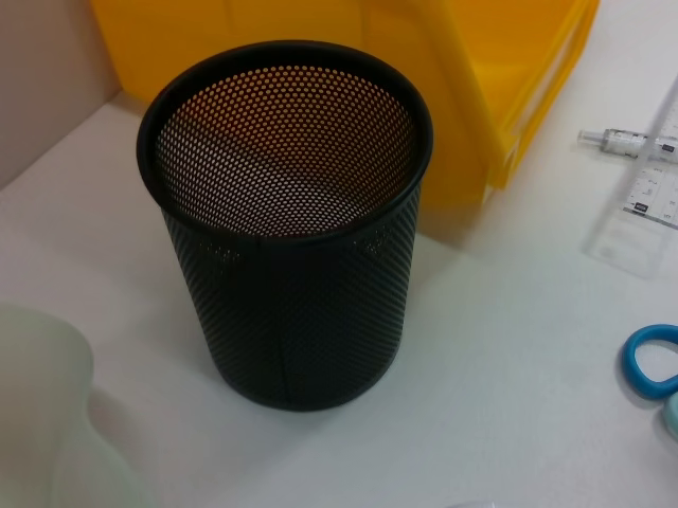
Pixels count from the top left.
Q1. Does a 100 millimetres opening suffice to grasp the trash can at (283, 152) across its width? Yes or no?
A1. yes

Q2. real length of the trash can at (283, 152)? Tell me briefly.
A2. Around 127 millimetres long.

